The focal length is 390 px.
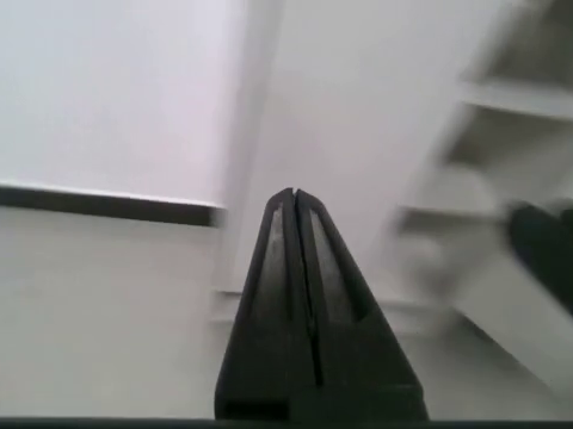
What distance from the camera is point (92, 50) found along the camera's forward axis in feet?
2.284

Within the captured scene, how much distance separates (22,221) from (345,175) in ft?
2.839

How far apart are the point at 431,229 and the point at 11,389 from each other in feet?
3.325

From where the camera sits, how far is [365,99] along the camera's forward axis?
0.496 meters

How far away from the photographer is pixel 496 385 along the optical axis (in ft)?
3.252

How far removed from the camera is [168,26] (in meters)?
0.684

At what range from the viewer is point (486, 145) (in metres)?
0.824

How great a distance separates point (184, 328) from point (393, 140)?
63.5 centimetres

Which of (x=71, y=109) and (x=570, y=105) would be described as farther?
(x=71, y=109)

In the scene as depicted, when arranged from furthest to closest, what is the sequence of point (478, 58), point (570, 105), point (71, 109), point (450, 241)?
point (450, 241) → point (71, 109) → point (570, 105) → point (478, 58)

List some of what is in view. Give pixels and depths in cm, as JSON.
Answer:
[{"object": "floor", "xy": [38, 309], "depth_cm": 83.9}]

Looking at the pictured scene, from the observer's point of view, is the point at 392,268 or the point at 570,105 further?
the point at 392,268

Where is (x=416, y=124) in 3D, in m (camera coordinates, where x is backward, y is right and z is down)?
(-0.533, 0.172, -0.121)

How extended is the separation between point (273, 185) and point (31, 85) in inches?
21.33

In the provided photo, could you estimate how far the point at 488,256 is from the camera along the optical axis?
0.784 meters

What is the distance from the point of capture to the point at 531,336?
2.705ft

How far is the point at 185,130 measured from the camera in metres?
0.829

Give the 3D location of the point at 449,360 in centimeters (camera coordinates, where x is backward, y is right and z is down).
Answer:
(-100.6, 41.3, 37.4)
